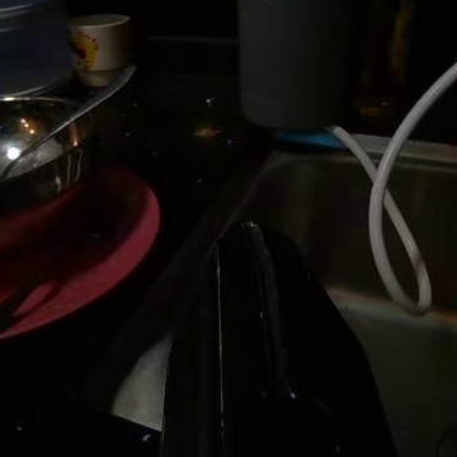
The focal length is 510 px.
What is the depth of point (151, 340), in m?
0.320
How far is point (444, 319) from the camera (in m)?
0.555
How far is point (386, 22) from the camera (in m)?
0.503
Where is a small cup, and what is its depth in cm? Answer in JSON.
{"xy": [99, 37], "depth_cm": 64.5}
